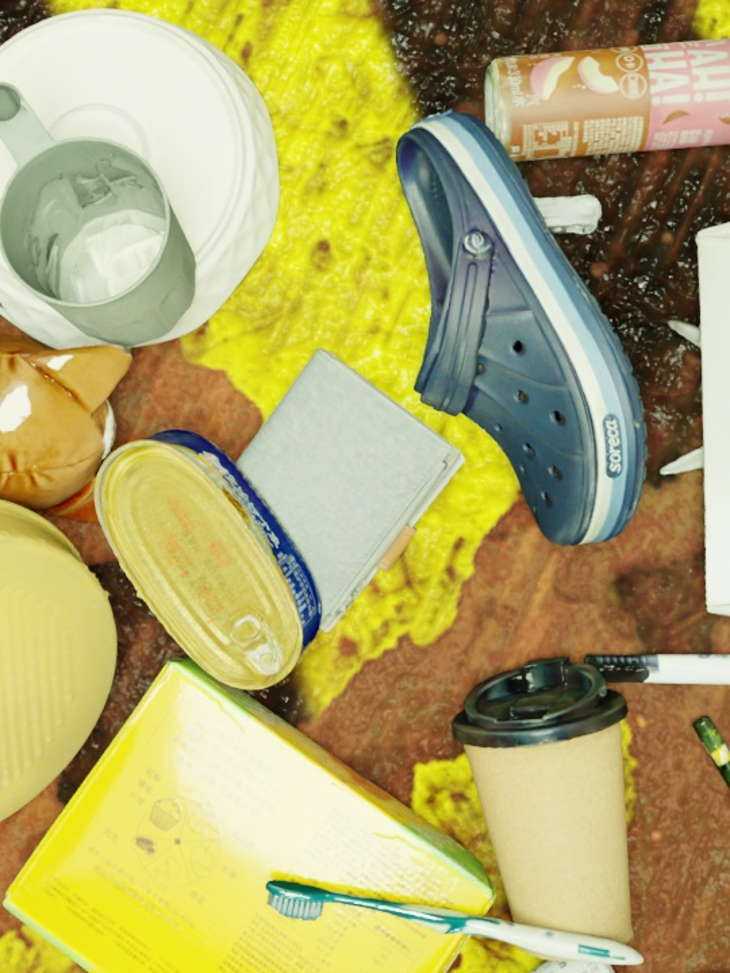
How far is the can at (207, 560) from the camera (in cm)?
66.8
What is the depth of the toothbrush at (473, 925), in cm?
61.7
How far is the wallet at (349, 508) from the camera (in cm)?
69.6
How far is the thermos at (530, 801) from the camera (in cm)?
65.6
